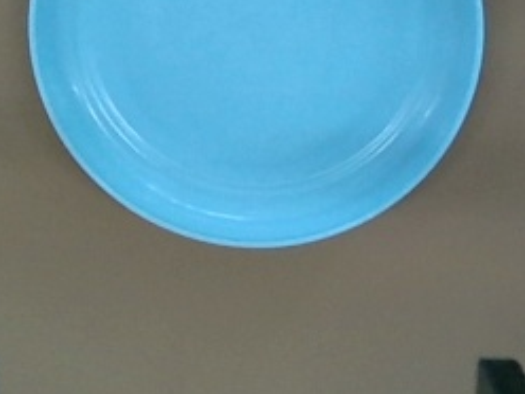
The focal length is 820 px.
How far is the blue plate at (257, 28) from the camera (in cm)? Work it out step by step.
Real size ≈ 20.0 cm
Edges: (30, 27), (481, 27)
Size in pixels = 481 - 30 = 451 px
Distance = focal length * real size / size in pixels = 820 * 20.0 / 451 = 36.4 cm
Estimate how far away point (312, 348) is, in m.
0.433
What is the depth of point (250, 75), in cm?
38.3
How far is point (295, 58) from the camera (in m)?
0.381
